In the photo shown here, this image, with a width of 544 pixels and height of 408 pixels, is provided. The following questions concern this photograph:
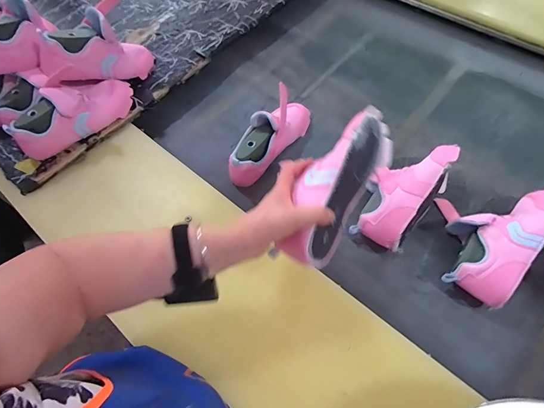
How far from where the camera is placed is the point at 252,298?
0.513m

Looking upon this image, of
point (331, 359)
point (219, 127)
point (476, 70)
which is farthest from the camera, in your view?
point (476, 70)

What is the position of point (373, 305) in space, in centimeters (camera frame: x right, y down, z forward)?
(16.2, 16.5, 56.1)

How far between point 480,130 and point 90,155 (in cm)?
80.2

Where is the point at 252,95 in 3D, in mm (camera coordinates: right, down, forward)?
(-48, -252, 777)

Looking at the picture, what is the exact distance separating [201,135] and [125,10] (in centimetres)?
40.8

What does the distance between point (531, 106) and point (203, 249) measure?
79.8 centimetres

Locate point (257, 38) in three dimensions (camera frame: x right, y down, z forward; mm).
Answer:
(-40, -414, 839)

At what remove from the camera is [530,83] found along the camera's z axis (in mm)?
813

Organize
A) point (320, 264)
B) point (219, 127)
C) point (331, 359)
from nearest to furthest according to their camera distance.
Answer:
point (320, 264)
point (331, 359)
point (219, 127)

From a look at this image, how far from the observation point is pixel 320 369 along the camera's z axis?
18.59 inches

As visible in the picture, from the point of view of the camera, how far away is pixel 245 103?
0.766m

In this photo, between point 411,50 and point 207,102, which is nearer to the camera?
point 207,102

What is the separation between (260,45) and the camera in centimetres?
84.4

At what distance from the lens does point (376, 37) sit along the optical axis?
34.92 inches

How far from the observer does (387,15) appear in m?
0.935

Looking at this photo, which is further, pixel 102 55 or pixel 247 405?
pixel 102 55

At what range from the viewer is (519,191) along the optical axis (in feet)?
2.191

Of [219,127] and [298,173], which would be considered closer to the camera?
[298,173]

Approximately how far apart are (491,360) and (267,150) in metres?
0.472

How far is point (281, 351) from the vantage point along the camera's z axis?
1.586 ft

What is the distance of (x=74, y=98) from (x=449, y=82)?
0.804 meters

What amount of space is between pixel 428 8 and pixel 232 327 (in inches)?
38.30
